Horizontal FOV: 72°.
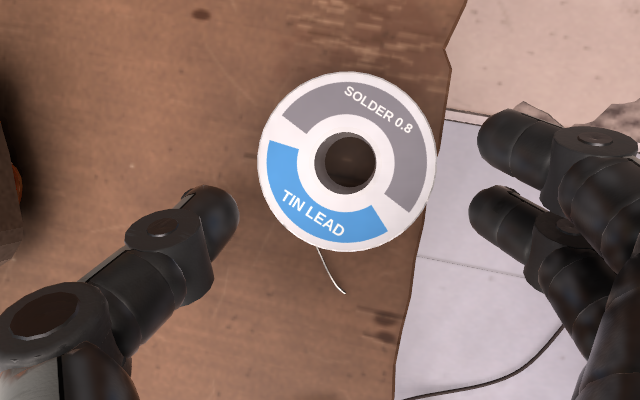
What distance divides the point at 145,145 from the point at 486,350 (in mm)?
657

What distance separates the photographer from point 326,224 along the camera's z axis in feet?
0.424

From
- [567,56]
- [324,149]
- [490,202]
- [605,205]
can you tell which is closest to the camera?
[605,205]

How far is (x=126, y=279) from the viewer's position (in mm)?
99

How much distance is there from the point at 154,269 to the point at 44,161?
10.0 centimetres

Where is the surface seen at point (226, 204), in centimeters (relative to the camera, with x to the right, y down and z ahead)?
(-2.8, 0.1, 13.1)

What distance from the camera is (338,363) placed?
6.52 inches

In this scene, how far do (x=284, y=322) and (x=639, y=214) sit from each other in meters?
0.122

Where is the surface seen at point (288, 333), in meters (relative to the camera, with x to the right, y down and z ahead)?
(-0.012, 0.050, 0.167)

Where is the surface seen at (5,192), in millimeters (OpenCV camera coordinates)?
(-109, -3, 153)

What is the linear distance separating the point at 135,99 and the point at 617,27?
0.692 meters

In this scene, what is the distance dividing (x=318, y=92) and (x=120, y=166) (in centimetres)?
8.8

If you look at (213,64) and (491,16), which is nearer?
(213,64)

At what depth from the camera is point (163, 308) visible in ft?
0.341

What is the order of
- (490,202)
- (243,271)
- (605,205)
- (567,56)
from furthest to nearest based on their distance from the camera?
(567,56)
(243,271)
(490,202)
(605,205)

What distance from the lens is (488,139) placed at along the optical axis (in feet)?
0.369

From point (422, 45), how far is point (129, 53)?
106 mm

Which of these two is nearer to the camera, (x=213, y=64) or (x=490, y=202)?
(x=490, y=202)

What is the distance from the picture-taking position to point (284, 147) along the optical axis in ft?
0.421

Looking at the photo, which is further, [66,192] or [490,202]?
[66,192]

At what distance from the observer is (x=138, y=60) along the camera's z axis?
0.534 feet

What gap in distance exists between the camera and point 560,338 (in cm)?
66.6

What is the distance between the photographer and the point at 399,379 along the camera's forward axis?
0.700 m
